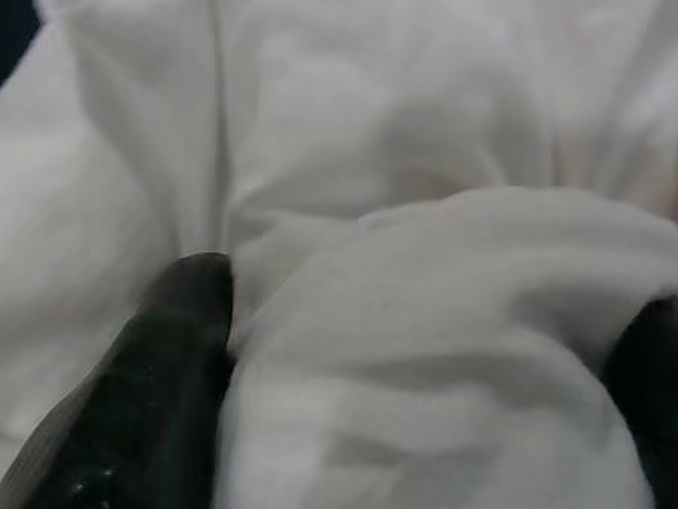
camera to the spot at <473, 433> distance pls
Measure in m. Leave out the unit.
0.061
Would you say the spot at <231, 508> lies more than 0.092 m from where the camera is? (yes/no)
no
what depth is the spot at <521, 475> at
Measure in m. Leave out the unit.
0.060
